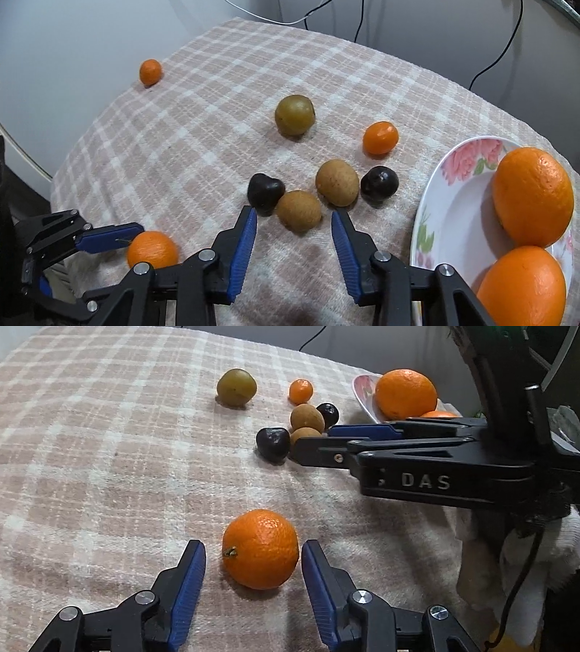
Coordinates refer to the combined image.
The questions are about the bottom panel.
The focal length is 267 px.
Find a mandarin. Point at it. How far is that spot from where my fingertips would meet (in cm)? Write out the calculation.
Where the fingertips would meet: pixel (253, 547), depth ≈ 13.1 cm
Mandarin: pixel (261, 549), depth ≈ 10.5 cm
Forward = object depth - fingertip depth = 10.5 - 13.1 = -2.6 cm
Right of the fingertips ≈ 0.3 cm
Down from the fingertips ≈ -0.6 cm
Straight-line distance = √(forward² + right² + down²) = √((-2.6)² + 0.3² + (-0.6)²) = 2.7 cm
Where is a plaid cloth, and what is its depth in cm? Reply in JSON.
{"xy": [85, 459], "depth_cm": 14.5}
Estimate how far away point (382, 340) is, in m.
0.503
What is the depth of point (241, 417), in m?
0.218
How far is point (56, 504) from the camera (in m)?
0.120
